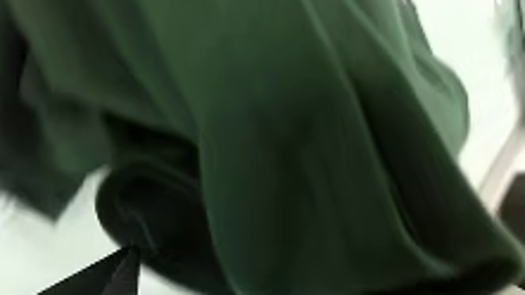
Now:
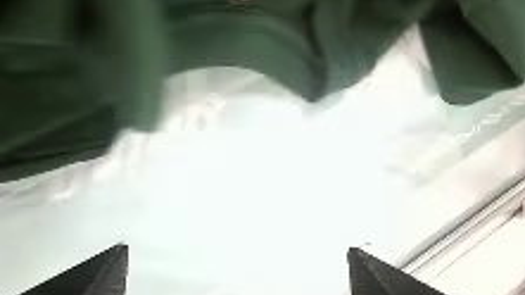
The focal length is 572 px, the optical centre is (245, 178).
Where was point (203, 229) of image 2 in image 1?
out of view
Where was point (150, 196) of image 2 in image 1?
out of view
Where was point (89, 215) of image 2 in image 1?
out of view
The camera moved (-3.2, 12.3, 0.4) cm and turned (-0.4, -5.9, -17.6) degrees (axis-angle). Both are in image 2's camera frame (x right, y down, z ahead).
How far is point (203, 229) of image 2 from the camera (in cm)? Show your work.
Match in image 1: out of view, so can't triangulate
Estimated depth ≈ 30.2 cm
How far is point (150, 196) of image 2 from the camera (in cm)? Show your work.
Match in image 1: out of view, so can't triangulate
Estimated depth ≈ 28.0 cm
